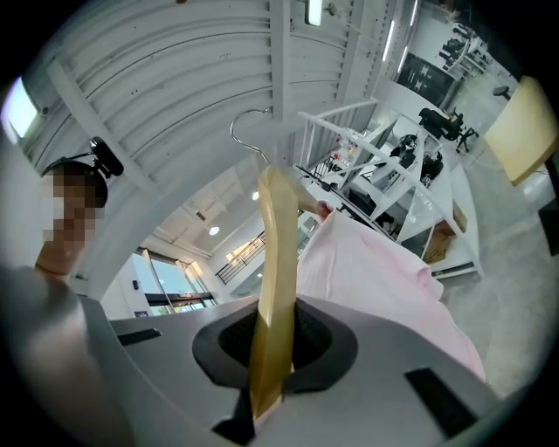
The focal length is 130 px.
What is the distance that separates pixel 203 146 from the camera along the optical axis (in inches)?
51.17

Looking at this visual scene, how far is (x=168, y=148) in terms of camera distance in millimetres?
1031

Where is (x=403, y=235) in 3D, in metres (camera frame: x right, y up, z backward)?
(1.180, -0.087, -0.997)

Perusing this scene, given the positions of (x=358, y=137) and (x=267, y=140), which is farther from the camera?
(x=267, y=140)

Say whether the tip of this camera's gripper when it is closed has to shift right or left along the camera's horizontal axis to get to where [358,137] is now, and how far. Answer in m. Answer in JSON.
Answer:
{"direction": "right", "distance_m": 0.559}

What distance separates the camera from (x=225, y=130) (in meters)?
1.378

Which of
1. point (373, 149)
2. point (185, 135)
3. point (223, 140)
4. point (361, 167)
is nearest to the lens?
point (373, 149)

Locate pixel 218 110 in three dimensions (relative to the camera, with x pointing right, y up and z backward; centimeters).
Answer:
(-68.4, 130.6, -113.5)

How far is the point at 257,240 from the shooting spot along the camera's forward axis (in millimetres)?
6908

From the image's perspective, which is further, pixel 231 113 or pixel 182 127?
pixel 231 113

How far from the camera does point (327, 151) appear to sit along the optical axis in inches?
57.89

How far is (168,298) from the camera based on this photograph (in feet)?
8.386

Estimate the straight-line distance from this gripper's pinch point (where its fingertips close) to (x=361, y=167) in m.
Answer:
1.110

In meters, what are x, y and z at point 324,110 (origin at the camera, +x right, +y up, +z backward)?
(0.902, 2.332, -2.094)

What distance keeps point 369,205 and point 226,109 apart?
240.6cm

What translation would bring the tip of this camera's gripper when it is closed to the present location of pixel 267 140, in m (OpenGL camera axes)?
(-0.158, 1.248, -1.542)

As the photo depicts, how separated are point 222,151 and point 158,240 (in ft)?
14.441

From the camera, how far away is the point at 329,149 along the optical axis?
146.3cm

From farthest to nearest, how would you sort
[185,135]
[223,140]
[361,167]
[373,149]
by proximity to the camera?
1. [223,140]
2. [185,135]
3. [361,167]
4. [373,149]

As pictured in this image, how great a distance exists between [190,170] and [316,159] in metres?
1.429

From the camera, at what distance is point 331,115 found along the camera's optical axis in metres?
0.924

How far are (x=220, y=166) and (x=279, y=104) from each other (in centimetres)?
119.7

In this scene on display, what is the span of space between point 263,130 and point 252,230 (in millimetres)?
5961

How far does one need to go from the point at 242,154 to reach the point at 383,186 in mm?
1753

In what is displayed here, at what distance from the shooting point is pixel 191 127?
3.499 feet

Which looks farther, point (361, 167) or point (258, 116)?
point (258, 116)
